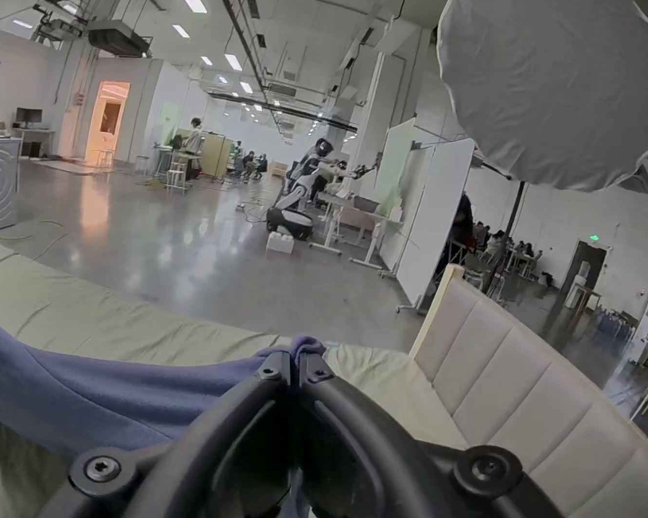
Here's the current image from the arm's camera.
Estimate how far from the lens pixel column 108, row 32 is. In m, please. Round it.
That's 3.2 m.
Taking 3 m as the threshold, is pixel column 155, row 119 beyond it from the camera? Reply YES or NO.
YES
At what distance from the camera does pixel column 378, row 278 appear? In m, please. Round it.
Maybe 3.5 m.
